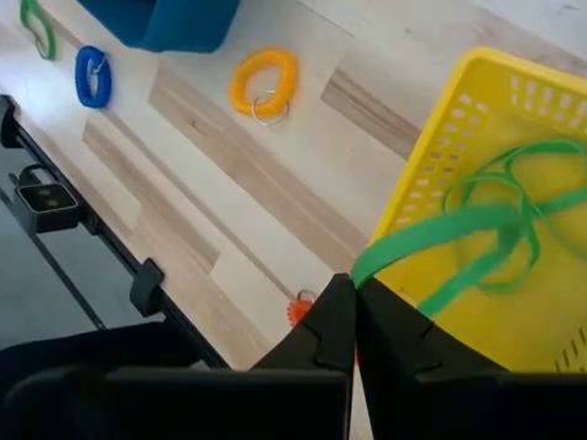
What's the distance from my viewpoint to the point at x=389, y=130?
Around 24.1 cm.

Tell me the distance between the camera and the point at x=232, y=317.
Around 34.0 cm.

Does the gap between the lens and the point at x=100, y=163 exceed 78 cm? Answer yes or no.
No.

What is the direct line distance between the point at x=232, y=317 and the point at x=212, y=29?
Around 22.4 cm.

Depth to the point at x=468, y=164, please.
Around 21.3 cm.

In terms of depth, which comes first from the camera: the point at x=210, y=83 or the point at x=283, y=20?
The point at x=283, y=20.

